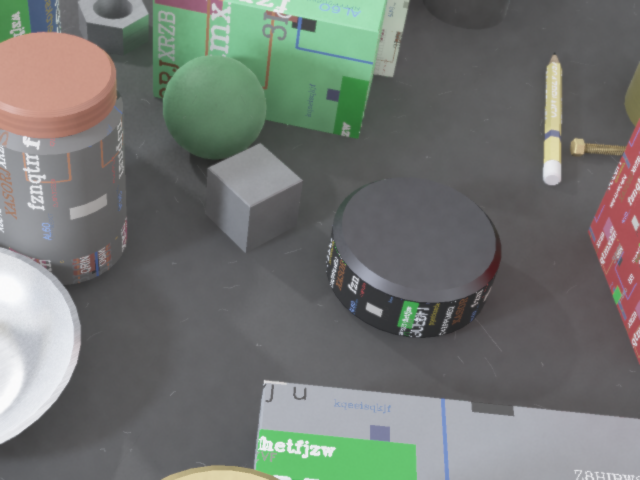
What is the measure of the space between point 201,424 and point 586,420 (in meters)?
0.166

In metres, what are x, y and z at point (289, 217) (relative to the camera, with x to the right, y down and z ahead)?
(-0.016, -0.012, 0.516)

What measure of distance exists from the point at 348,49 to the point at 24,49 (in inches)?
7.21

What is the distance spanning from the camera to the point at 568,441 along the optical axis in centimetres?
40.7

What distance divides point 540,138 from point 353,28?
0.487ft

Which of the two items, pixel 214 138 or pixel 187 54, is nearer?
pixel 214 138

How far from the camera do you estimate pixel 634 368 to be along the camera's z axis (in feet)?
1.601

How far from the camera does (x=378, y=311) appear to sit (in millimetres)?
472

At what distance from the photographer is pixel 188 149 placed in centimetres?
53.6

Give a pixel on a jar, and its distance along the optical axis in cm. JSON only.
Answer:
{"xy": [61, 155], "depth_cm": 41.5}

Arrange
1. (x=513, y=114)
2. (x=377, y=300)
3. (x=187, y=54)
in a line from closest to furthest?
(x=377, y=300) → (x=187, y=54) → (x=513, y=114)

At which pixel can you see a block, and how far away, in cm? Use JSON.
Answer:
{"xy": [253, 197], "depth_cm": 48.9}

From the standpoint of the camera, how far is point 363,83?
0.553m

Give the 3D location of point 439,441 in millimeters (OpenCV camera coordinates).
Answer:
(48, 82, 400)

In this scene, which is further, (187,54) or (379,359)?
(187,54)

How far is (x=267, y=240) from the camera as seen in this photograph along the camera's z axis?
51.6 cm

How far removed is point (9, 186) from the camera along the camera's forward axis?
16.91 inches

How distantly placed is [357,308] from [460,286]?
5.2cm

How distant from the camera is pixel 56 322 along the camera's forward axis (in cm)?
44.4
